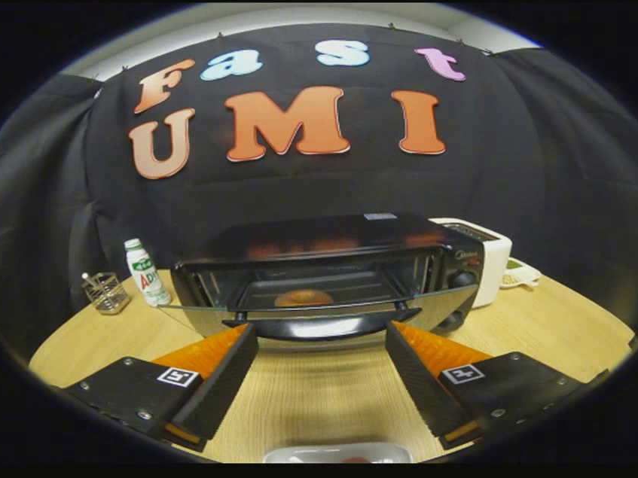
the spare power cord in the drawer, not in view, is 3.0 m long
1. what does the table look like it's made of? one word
wood
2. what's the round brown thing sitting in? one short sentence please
the round brown thing is sitting in the black oven.
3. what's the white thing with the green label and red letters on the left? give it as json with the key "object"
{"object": "bottle"}
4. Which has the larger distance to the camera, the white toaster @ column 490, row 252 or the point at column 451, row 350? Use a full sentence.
Measured from the camera, the farther of the white toaster @ column 490, row 252 and the point at column 451, row 350 is the white toaster @ column 490, row 252.
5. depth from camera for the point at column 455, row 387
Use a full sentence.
The depth of the point at column 455, row 387 is 6.3 centimeters.
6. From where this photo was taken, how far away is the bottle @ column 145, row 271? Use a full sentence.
The bottle @ column 145, row 271 lies at roughly 43.5 centimeters from the camera.
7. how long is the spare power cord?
3.0 m long
